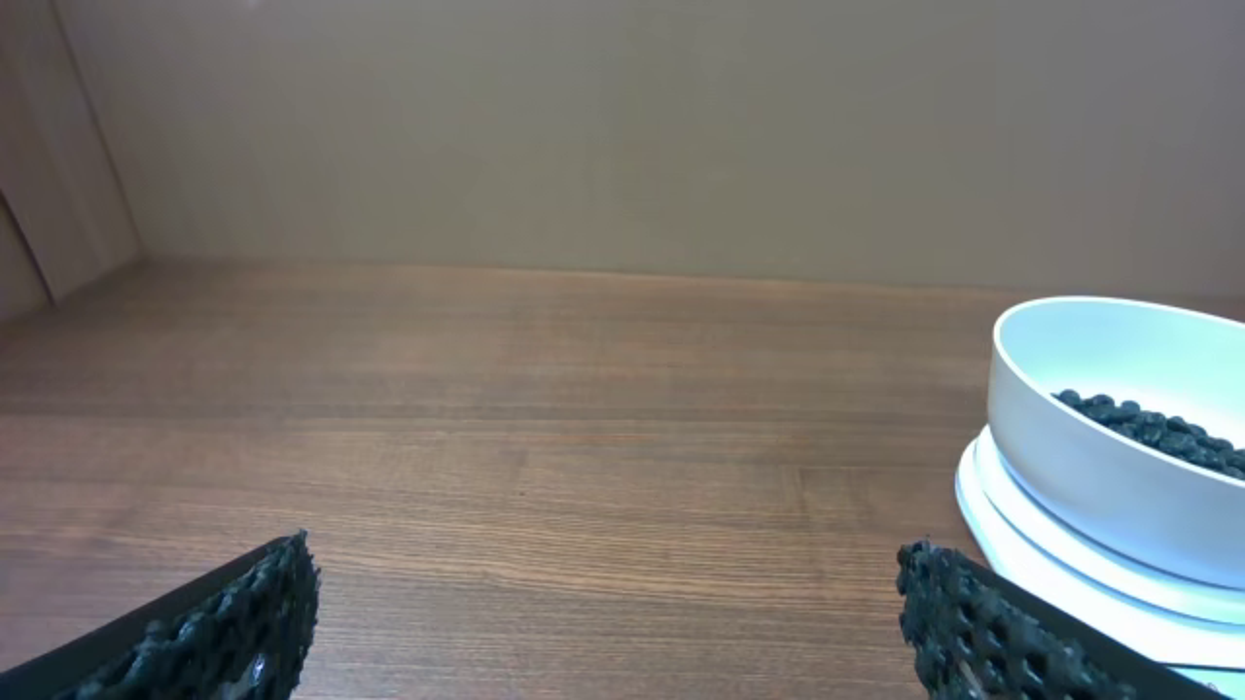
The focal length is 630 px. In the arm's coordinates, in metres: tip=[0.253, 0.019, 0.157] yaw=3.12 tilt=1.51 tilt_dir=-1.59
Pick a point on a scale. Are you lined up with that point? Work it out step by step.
Scale: pixel (1173, 615)
Where the gripper would land if lowered vertically: below the picture
Offset right in the picture ≈ 0.230 m
Offset up in the picture ≈ 0.106 m
Picture right, in the arm's axes = (cos(yaw), sin(yaw)) = (cos(3.12), sin(3.12)) = (-1.000, 0.022)
Picture up, in the arm's axes = (-sin(yaw), cos(yaw)) = (-0.022, -1.000)
Move = offset right × picture right + offset up × picture up = 0.230 × (-1.000, 0.022) + 0.106 × (-0.022, -1.000) = (-0.232, -0.101) m
Target = tip + move = (0.253, 0.019) + (-0.232, -0.101) = (0.021, -0.082) m
Length of the move = √((-0.232)² + (-0.101)²) = 0.253 m
Lined up (within 0.02 m)? 0.253 ≥ 0.02, so no
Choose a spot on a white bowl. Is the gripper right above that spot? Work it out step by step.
White bowl: pixel (1152, 352)
Where the gripper would land if lowered vertically: below the picture
Offset right in the picture ≈ 0.289 m
Offset up in the picture ≈ 0.232 m
Picture right, in the arm's axes = (cos(yaw), sin(yaw)) = (cos(3.12), sin(3.12)) = (-1.000, 0.022)
Picture up, in the arm's axes = (-sin(yaw), cos(yaw)) = (-0.022, -1.000)
Move = offset right × picture right + offset up × picture up = 0.289 × (-1.000, 0.022) + 0.232 × (-0.022, -1.000) = (-0.294, -0.226) m
Target = tip + move = (0.253, 0.019) + (-0.294, -0.226) = (-0.041, -0.207) m
Length of the move = √((-0.294)² + (-0.226)²) = 0.371 m
Lined up (within 0.02 m)? 0.371 ≥ 0.02, so no
